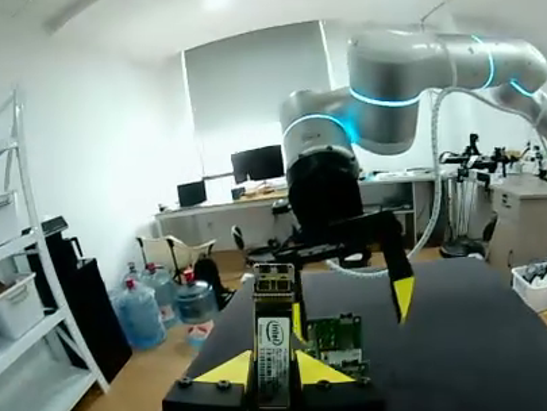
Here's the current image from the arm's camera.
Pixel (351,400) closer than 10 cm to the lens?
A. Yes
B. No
A.
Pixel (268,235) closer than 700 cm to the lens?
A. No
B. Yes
B.
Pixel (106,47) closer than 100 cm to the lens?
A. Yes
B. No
B.
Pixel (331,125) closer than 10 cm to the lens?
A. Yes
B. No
B.
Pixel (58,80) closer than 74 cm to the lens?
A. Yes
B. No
B.
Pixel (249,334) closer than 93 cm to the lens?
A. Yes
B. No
A.
